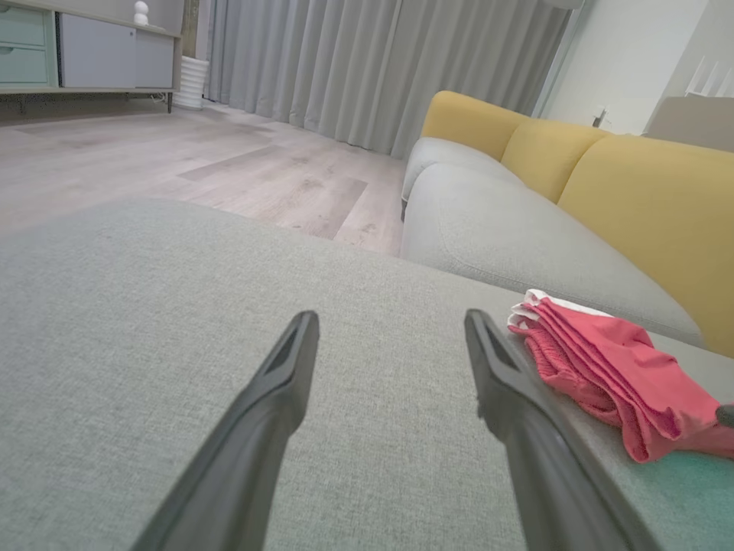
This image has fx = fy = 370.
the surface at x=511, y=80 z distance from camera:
3.38 m
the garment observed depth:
0.25 m
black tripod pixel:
not in this picture
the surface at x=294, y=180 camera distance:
2.07 m
